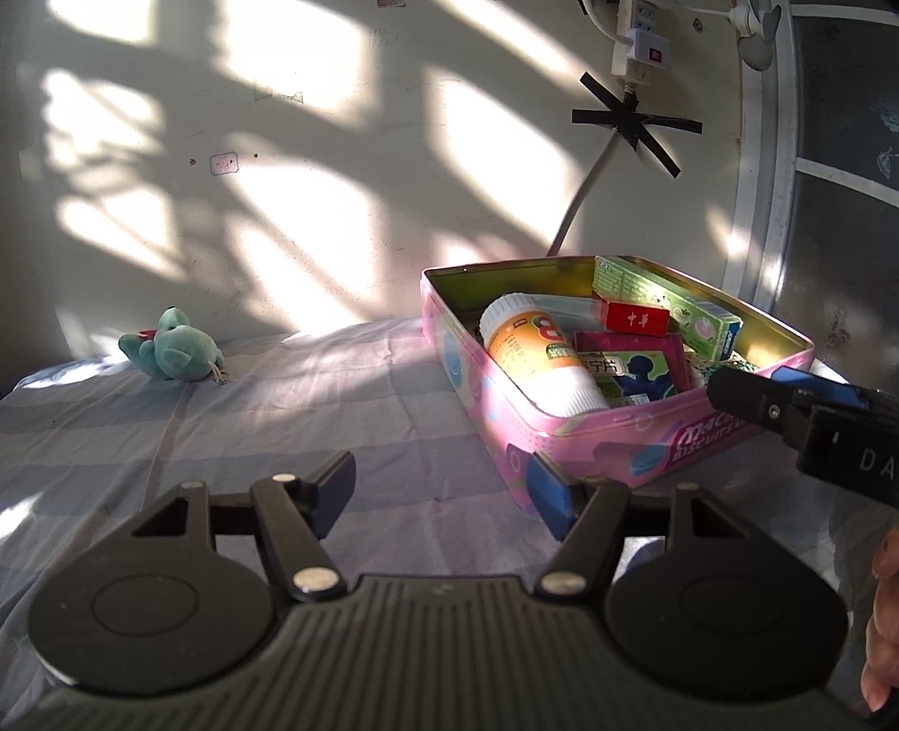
Because of the fuzzy teal plush toy, which side of the frame is the safe lane, right or left?
A) left
B) right

B)

If the smooth plastic pill bottle located at (534, 355) is tapped gently on its left side as the camera sees it, so it shifts a bit, are the fuzzy teal plush toy and the smooth plastic pill bottle located at (534, 355) closer together or further apart afterwards?
A) further apart
B) closer together

A)

